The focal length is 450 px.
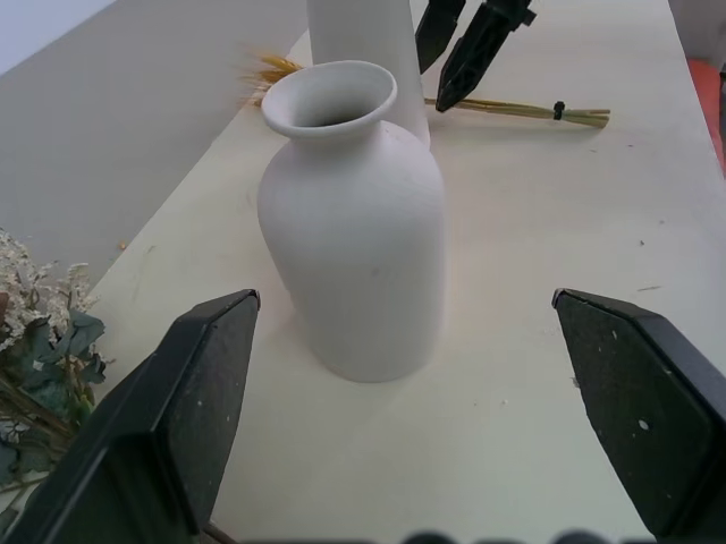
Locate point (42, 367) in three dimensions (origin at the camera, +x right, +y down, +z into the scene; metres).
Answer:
(-0.148, 0.043, 0.203)

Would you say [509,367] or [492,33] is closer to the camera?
[509,367]

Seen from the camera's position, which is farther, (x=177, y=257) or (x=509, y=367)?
(x=177, y=257)

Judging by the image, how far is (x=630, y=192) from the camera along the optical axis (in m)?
0.296

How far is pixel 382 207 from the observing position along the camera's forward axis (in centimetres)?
16.3

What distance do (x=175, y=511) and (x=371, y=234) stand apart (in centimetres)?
11.6

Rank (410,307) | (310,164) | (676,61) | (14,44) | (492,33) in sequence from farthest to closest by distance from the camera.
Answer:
(14,44), (676,61), (492,33), (410,307), (310,164)

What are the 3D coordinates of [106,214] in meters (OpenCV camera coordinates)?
(-0.213, -0.049, 0.365)

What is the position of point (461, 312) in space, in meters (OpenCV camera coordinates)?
(0.055, 0.022, 0.255)

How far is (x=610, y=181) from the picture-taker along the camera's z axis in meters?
0.304

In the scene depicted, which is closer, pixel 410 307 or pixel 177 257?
pixel 410 307

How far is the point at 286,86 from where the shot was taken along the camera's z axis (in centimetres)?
16.6

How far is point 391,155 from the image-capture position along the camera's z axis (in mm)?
165

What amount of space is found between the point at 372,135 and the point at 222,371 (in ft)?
0.351

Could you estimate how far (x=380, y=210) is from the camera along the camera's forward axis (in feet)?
0.535

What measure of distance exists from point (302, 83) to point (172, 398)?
141 millimetres

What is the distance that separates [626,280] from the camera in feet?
0.826

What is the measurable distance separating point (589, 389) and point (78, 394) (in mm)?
219

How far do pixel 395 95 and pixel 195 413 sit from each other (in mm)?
121

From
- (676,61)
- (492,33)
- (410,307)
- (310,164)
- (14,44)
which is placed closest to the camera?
(310,164)

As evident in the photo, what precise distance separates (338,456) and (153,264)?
0.197m

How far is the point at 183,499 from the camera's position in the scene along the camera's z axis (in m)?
0.064

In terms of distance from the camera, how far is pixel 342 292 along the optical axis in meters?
0.181
